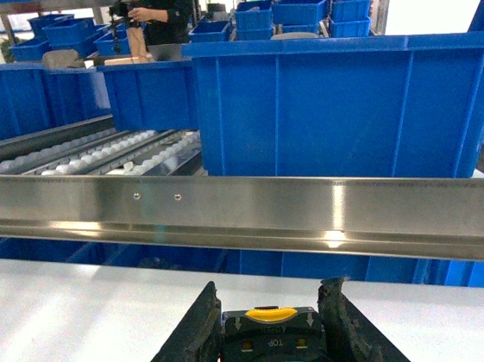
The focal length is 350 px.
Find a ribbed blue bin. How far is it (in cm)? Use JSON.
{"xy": [152, 95], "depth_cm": 88.7}
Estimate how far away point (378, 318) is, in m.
0.44
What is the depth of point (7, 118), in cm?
79.4
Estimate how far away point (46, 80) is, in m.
0.90
